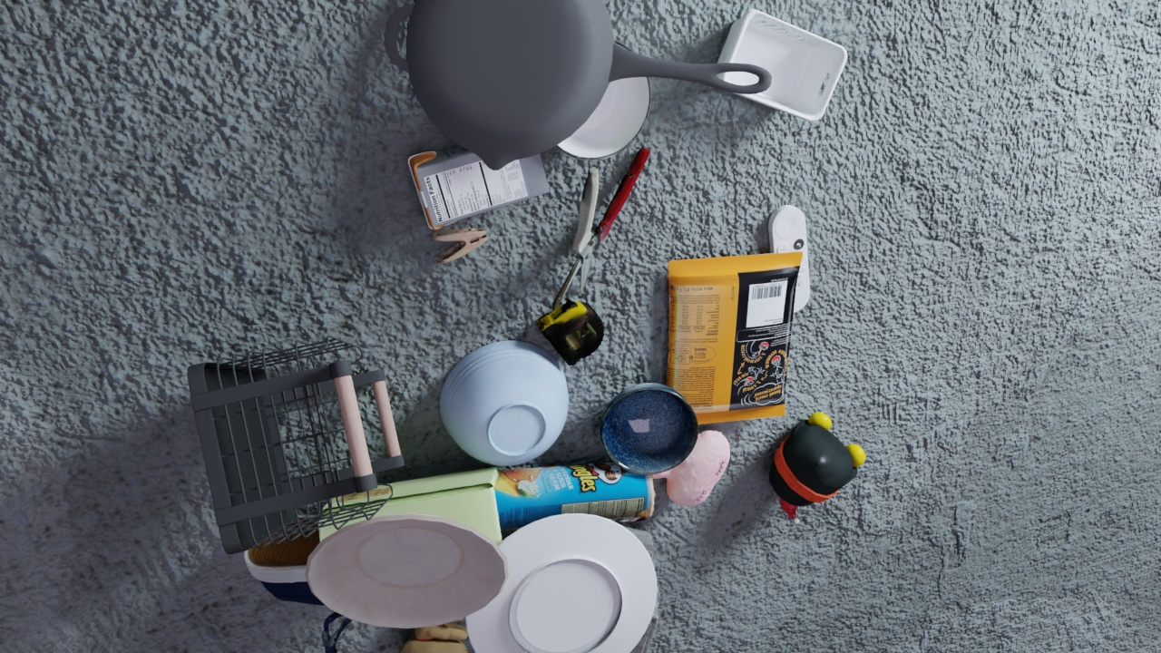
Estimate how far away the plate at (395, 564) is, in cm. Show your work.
Opposite edges: (307, 571), (506, 571)
True size parallel to the image plane ≈ 19.2 cm
Size in pixels = 506 - 307 = 199 px
Focal length ≈ 830 px
Distance from the camera = focal length · true size / size in pixels = 830 · 19.2 / 199 = 80.1 cm
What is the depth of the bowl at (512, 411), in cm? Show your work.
Opposite edges: (439, 403), (569, 403)
True size parallel to the image plane ≈ 14.5 cm
Size in pixels = 569 - 439 = 130 px
Distance from the camera = focal length · true size / size in pixels = 830 · 14.5 / 130 = 92.6 cm
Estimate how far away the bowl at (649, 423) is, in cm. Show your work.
Opposite edges: (600, 429), (698, 429)
True size parallel to the image plane ≈ 11.7 cm
Size in pixels = 698 - 600 = 98 px
Distance from the camera = focal length · true size / size in pixels = 830 · 11.7 / 98 = 99.1 cm
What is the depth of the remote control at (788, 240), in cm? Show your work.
Opposite edges: (785, 205), (795, 312)
True size parallel to the image plane ≈ 12.8 cm
Size in pixels = √((795 - 785)² + (312 - 205)²) = 107 px
Distance from the camera = focal length · true size / size in pixels = 830 · 12.8 / 107 = 99.3 cm
